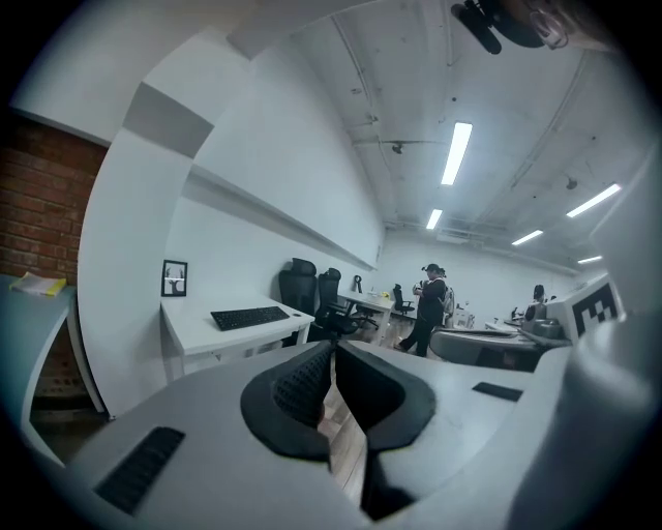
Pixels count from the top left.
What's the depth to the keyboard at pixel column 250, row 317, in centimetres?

72.6

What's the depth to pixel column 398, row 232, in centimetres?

503.8

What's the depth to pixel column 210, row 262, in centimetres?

88.5

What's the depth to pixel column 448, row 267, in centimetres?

422.8

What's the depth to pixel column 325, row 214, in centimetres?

175.9

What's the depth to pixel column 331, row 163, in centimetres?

167.4

